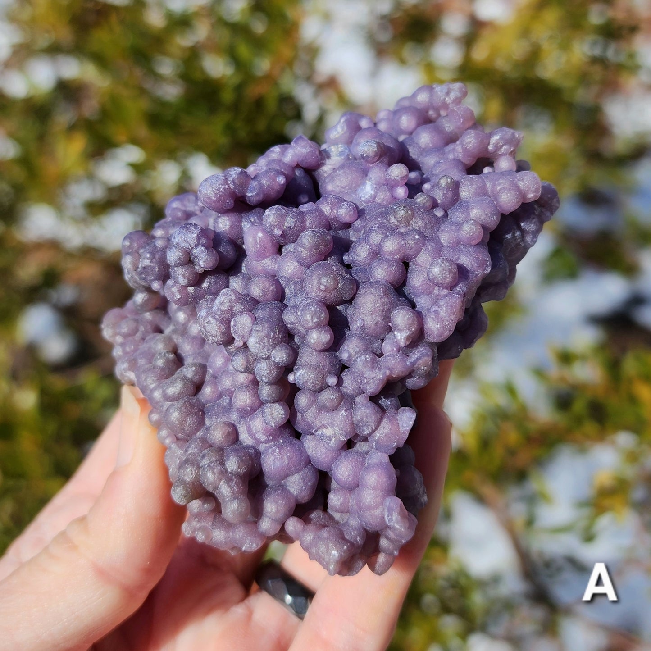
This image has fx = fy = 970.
Operator: how long the grape agate specimen at (x=321, y=321) in real life
Tell me briefly.
Robot: Best guess, 0.093 metres.
Operator: Quick check: width of the dark faceted ring at (x=284, y=588)? Tell me briefly.
Robot: Maybe 0.007 metres.
Operator: How far is the dark faceted ring at (x=284, y=588) from me, looking through this camera? Tell me briefly.
Robot: Somewhere near 0.226 metres.
Operator: How far is the grape agate specimen at (x=321, y=321) from me, looking through this camera? Tell me briefly.
Robot: Around 0.167 metres.
